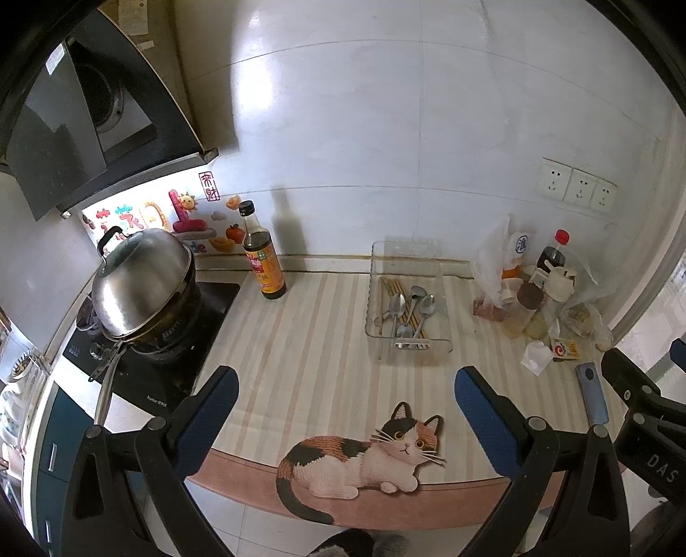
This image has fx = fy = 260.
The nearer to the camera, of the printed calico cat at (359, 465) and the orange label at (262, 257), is the printed calico cat.
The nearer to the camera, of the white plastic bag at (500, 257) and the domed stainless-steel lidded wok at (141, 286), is the domed stainless-steel lidded wok.
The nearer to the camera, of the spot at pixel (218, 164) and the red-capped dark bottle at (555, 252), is the red-capped dark bottle at (555, 252).
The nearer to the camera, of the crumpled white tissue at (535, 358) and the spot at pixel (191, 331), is the crumpled white tissue at (535, 358).
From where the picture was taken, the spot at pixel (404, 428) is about 38.4 cm away.
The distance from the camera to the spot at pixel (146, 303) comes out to 40.1 cm.
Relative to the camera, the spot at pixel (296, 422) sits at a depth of 40.6 cm.
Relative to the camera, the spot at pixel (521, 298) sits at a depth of 41.6 cm.
